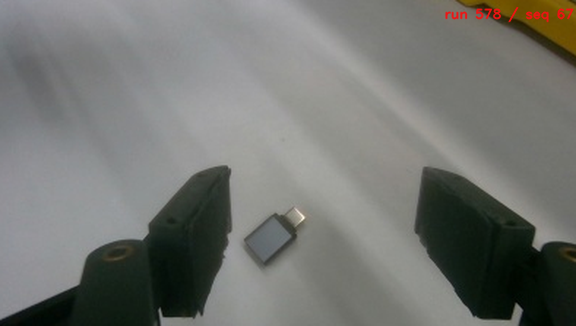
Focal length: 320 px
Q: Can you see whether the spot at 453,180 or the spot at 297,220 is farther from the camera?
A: The spot at 297,220
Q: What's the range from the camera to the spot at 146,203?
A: 149 mm
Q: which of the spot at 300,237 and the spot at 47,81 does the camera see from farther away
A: The spot at 47,81
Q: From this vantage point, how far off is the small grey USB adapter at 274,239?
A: 134 mm
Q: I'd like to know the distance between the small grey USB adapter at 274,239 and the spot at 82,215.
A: 90 mm
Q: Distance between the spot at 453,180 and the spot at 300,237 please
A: 74 mm
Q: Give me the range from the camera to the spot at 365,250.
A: 138 mm
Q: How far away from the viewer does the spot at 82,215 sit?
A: 148 mm
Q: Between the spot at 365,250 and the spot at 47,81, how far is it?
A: 197 mm
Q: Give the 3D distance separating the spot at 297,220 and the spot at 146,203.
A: 71 mm
